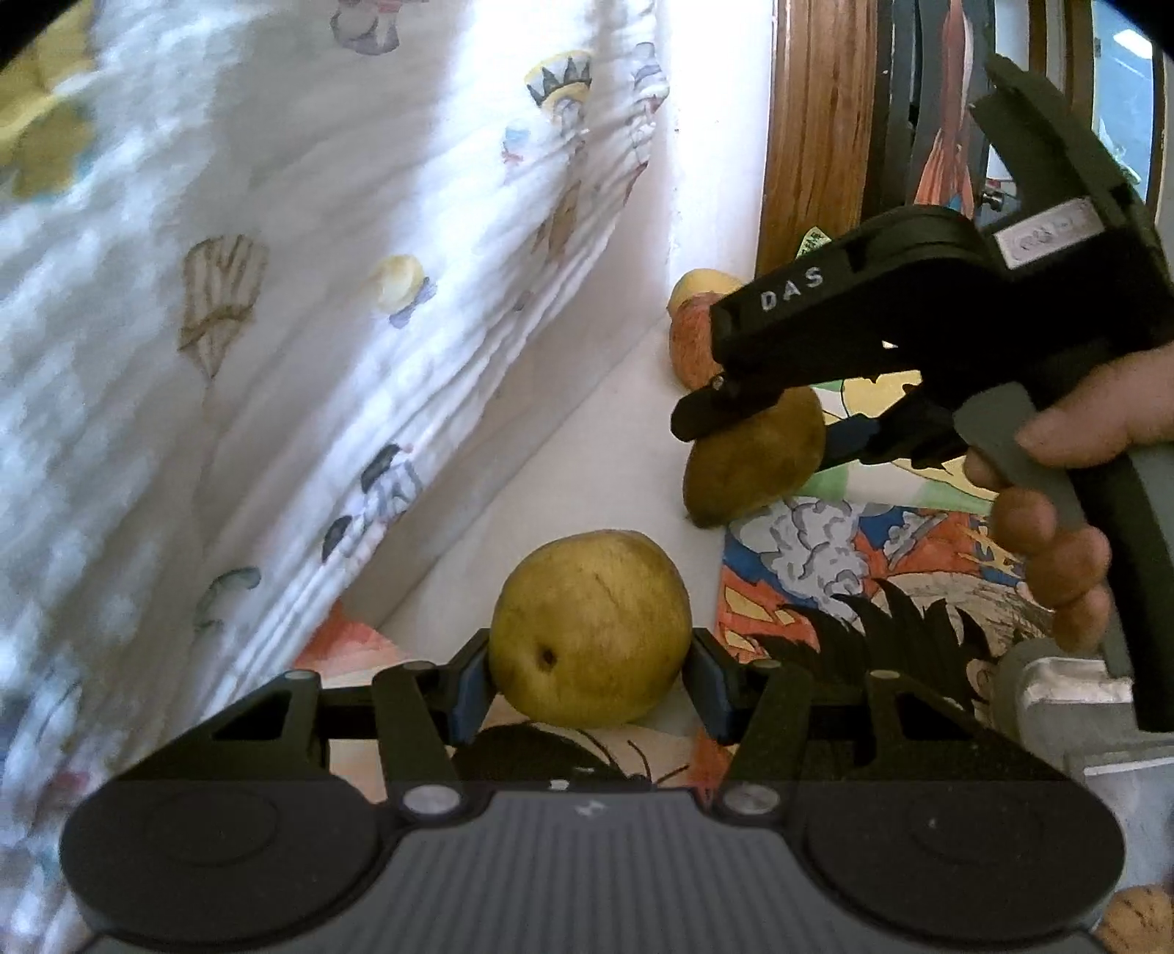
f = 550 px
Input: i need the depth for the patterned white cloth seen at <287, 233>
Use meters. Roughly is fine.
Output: 0.09 meters
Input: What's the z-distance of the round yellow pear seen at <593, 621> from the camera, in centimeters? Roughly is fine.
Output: 12 centimeters
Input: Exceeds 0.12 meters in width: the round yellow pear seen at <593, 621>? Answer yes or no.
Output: no
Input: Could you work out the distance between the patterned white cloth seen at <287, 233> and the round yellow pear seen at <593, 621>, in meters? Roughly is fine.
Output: 0.10 meters
